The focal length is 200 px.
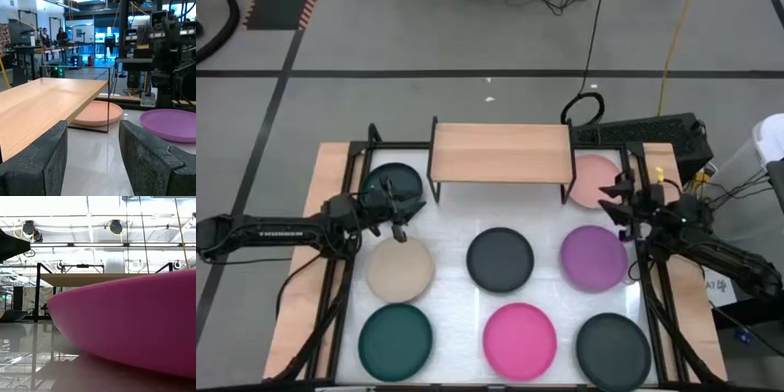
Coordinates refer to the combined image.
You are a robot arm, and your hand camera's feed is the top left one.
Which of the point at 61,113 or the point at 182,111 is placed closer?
the point at 61,113

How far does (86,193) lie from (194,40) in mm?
449

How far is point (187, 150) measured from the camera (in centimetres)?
46.9

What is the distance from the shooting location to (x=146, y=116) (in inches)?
24.52

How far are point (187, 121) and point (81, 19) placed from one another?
473.4 cm

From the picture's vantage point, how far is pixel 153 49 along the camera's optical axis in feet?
1.852

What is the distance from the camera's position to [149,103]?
73.1 centimetres

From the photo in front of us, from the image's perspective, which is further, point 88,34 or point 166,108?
point 88,34

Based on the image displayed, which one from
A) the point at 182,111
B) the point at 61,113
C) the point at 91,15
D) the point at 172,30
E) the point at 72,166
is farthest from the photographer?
the point at 91,15

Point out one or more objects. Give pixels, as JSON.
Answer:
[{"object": "shelf", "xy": [21, 109]}]

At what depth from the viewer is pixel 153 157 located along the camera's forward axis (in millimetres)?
70

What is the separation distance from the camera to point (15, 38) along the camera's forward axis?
12.500ft

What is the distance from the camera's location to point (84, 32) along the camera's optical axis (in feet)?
15.661

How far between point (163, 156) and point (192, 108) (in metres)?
0.704

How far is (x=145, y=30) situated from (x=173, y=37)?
0.236 feet

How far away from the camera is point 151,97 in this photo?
2.530ft

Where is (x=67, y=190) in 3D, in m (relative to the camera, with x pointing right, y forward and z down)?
(-0.052, 0.331, 0.159)

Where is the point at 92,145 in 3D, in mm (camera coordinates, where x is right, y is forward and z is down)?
(-15, 475, 116)
